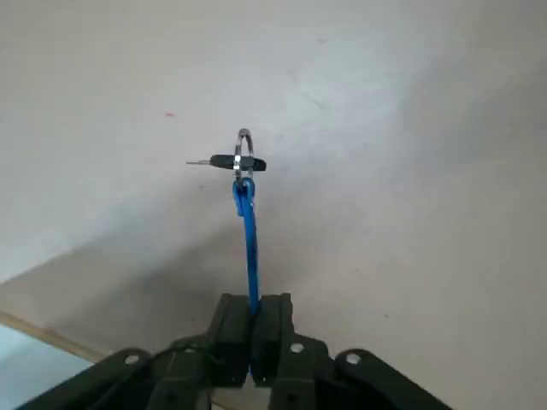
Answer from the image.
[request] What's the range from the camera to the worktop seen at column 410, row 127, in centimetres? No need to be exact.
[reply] 35 cm
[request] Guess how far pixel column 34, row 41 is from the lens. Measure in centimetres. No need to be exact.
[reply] 33 cm
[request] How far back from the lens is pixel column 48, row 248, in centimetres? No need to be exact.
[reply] 36 cm
